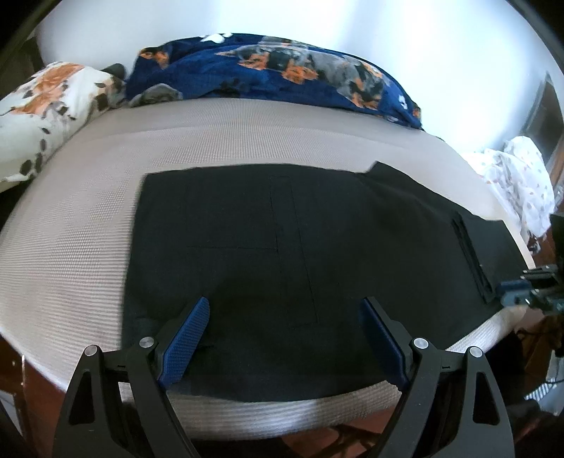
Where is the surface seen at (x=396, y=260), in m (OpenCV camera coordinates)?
(0.100, 0.019, 0.173)

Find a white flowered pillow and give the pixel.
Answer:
[42,106]

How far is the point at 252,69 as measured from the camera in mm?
370

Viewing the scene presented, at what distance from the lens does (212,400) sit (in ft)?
0.328

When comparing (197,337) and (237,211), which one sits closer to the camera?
(197,337)

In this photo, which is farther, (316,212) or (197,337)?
(316,212)

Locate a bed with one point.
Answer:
(71,229)

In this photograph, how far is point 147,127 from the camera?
28.4cm

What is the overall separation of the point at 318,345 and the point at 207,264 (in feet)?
0.276

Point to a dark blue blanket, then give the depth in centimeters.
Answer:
[275,66], 37.6 centimeters

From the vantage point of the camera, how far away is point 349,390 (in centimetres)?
11.0

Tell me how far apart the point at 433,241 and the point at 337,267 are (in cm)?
13.6

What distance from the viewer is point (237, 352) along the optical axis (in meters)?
0.108

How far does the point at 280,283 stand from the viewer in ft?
0.448

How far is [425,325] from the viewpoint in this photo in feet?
0.469

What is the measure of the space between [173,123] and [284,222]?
0.297 m

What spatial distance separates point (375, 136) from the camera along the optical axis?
40.2cm

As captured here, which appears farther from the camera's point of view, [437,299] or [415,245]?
[415,245]

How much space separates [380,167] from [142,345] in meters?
0.308

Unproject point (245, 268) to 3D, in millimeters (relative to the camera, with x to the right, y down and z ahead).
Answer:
(-24, 19, 135)
